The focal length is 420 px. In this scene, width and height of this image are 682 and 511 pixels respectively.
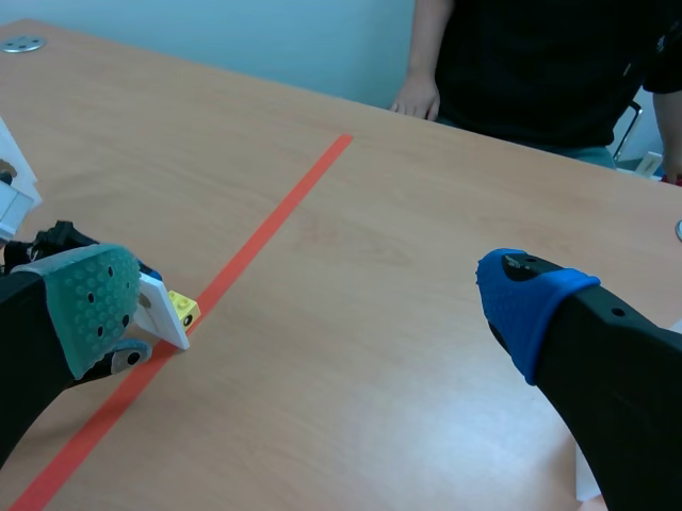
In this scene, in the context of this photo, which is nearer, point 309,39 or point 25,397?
point 25,397

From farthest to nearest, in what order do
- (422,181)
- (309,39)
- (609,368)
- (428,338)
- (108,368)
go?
(309,39) > (422,181) > (428,338) > (108,368) > (609,368)

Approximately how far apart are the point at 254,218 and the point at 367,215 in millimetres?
131

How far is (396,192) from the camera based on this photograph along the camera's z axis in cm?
52.3

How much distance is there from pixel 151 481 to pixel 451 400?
236mm

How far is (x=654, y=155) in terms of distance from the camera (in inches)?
47.92

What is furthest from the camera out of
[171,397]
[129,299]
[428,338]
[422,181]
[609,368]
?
[422,181]

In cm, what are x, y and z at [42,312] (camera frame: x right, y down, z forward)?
(-6.2, 1.2, 8.4)

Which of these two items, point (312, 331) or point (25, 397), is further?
point (312, 331)

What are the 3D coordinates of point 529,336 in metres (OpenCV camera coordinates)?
(0.042, 0.019, 0.096)

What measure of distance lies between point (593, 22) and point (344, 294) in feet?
1.991

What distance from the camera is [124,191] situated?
511 millimetres

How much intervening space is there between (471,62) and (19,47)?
2.788 ft

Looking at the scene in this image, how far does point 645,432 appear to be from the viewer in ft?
0.220

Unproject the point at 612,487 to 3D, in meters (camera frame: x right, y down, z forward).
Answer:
(0.048, 0.043, 0.075)

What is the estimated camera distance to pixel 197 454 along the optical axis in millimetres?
310

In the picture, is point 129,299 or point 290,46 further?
point 290,46

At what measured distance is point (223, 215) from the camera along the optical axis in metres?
0.486

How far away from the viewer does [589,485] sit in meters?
0.302

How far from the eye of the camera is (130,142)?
0.580 metres

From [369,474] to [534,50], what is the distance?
716mm

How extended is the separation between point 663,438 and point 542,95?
806 mm

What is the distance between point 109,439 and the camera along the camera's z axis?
1.034ft
